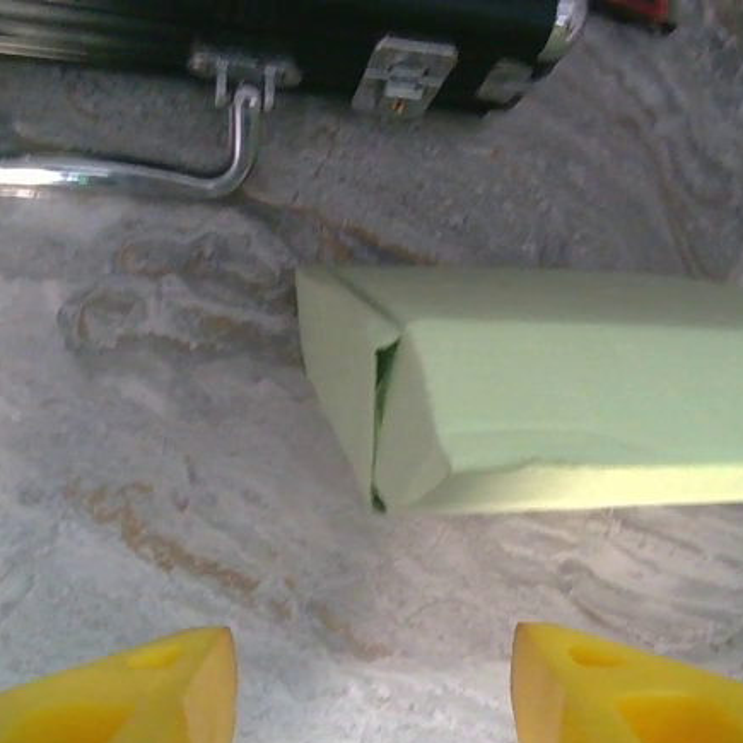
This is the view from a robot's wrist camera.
On a centred gripper, which side is a bumper pad against the black case @ <233, 26> least needed, right or left? -> Right.
Is a rightward sweep from the image centre the one that risks meeting the box @ <627, 402>? -> Yes.
After a vertical flip of this frame, where would the box @ <627, 402> appear: left or right? -> Right.
